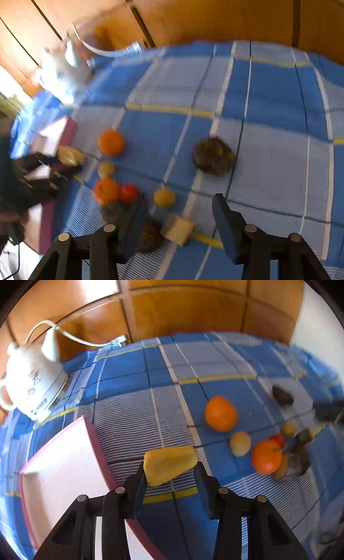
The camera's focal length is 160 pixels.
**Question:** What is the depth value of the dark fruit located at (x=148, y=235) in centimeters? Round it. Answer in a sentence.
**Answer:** Looking through the camera, the dark fruit located at (x=148, y=235) is about 14 centimetres away.

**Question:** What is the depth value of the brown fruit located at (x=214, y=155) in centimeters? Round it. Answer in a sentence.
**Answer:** Looking through the camera, the brown fruit located at (x=214, y=155) is about 16 centimetres away.

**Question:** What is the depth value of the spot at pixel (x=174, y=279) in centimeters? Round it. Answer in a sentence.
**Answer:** Looking through the camera, the spot at pixel (x=174, y=279) is about 12 centimetres away.

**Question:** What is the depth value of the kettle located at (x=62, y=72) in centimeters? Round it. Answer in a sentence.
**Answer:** Looking through the camera, the kettle located at (x=62, y=72) is about 35 centimetres away.

